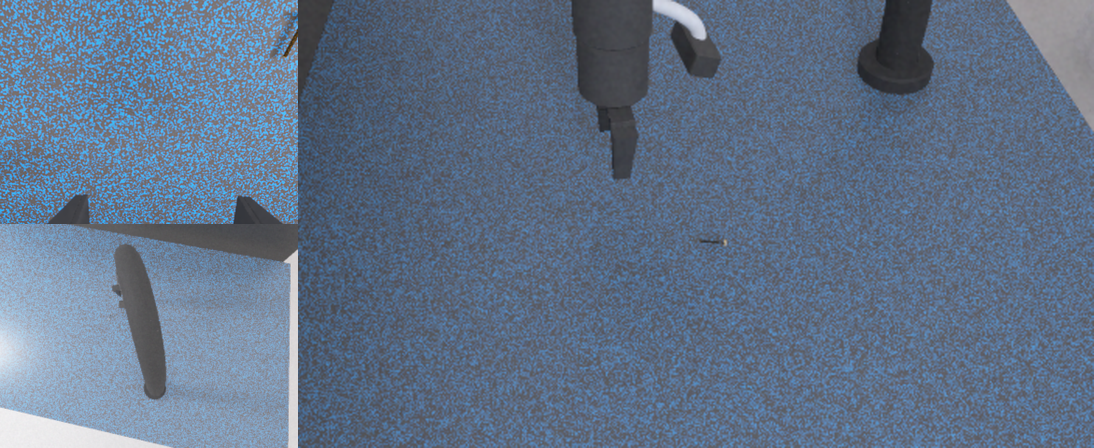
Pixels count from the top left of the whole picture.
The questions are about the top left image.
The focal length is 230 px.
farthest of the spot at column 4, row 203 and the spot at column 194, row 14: spot at column 4, row 203
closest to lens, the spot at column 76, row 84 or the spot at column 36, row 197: spot at column 76, row 84
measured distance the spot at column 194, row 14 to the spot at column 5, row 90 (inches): 4.9
